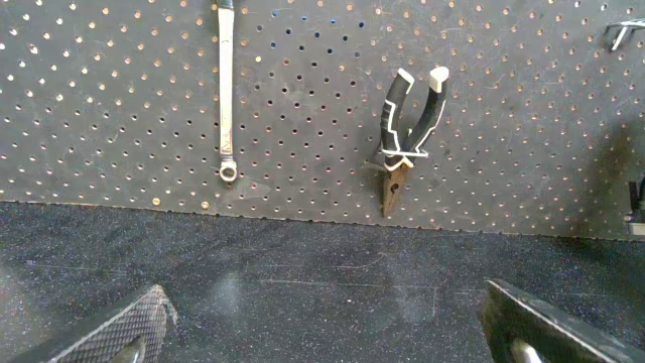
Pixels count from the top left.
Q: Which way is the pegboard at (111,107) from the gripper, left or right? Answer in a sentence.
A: Aligning the TCP with the pegboard requires a shift to the left.
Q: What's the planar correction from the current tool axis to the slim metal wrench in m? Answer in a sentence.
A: Along its own axes, the gripper should go toward the slim metal wrench by 0.097 meters to the left and 0.033 meters up.
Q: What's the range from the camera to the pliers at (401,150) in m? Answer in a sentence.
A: Measured from the camera, the pliers at (401,150) are 0.313 meters away.
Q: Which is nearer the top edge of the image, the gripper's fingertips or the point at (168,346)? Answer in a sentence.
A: The gripper's fingertips are nearer the top of the image than the point at (168,346).
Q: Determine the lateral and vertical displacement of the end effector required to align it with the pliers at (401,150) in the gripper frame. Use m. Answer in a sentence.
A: The sideways and vertical offset from the gripper's axis to the pliers at (401,150) is 0.068 meters to the right and 0.038 meters down.
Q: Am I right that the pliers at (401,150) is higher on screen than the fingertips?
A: Yes.
